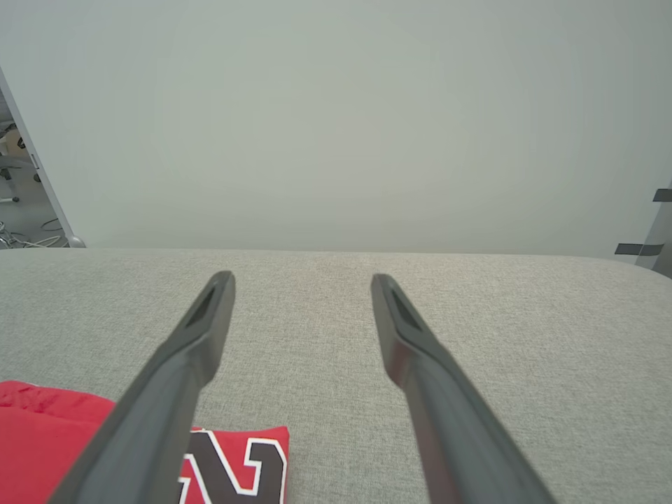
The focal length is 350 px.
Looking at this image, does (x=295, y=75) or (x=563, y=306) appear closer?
(x=563, y=306)

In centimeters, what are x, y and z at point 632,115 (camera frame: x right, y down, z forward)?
(40.3, -18.7, 50.5)

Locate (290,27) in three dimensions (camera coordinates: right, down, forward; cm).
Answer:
(-6.7, -33.6, 50.3)

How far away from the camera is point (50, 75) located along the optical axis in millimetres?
589

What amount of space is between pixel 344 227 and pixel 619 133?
42.4 cm

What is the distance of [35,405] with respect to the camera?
0.208m

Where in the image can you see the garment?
(5,442)

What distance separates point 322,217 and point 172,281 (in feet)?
1.093

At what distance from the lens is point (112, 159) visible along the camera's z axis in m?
0.664

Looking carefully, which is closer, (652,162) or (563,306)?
(563,306)

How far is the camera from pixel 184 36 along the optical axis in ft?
1.727

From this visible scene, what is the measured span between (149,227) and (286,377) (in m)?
0.636

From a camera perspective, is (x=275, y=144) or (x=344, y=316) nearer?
(x=344, y=316)

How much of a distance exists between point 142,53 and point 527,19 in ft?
1.927

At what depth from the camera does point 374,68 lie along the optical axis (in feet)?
1.697

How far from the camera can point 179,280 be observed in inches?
15.26

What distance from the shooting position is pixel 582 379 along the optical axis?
0.898 ft

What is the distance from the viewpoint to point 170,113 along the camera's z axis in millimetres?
595
